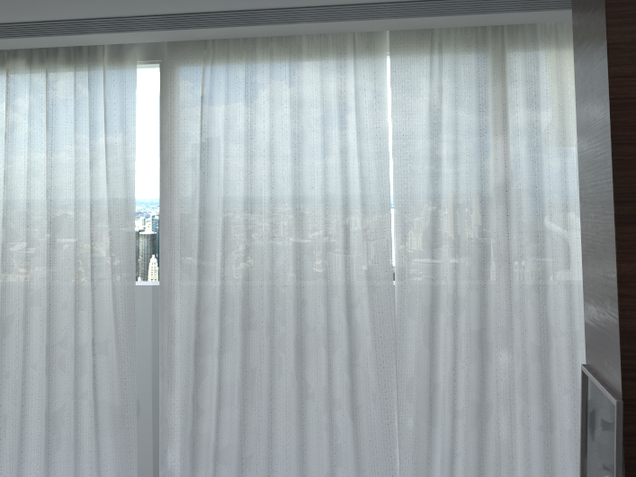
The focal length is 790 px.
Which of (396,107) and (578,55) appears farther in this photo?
(396,107)

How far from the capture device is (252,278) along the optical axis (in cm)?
386

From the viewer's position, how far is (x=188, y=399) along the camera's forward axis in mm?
3981

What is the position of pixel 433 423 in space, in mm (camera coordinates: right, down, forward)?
(526, 839, 3736)

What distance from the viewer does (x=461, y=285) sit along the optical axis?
12.3ft

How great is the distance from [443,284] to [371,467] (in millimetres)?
914

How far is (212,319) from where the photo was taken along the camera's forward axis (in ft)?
13.0

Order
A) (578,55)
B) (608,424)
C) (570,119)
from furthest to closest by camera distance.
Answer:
(570,119) > (578,55) > (608,424)

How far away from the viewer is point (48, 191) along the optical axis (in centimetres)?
404

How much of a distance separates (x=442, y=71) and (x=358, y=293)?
1126mm

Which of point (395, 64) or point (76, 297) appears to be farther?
point (76, 297)

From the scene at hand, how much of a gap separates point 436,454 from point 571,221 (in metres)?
1.24

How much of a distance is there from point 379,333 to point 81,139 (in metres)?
1.80

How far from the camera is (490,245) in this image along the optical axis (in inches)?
146

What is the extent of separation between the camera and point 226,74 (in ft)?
12.7

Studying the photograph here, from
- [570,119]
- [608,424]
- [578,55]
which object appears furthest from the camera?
[570,119]

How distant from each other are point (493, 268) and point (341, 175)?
32.8 inches

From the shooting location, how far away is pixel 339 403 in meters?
3.86

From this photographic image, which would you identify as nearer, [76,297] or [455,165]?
[455,165]

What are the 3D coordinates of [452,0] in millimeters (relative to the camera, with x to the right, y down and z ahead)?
(551, -968, 3160)

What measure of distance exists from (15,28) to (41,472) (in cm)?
221

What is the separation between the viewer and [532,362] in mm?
3712

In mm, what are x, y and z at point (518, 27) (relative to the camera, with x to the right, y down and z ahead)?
(952, -998, 3686)
